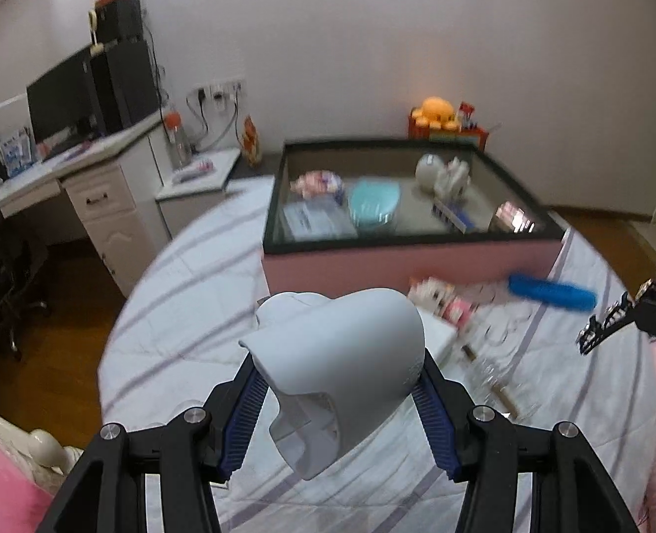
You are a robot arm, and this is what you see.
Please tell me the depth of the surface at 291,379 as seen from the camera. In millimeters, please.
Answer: 65 millimeters
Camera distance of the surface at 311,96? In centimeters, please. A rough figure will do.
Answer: 121 centimeters
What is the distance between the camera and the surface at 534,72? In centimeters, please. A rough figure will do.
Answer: 108 centimeters
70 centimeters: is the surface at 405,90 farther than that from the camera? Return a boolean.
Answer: True
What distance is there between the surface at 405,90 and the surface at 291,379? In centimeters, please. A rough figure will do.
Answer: 146 centimeters
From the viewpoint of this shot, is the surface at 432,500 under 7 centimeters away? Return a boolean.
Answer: False
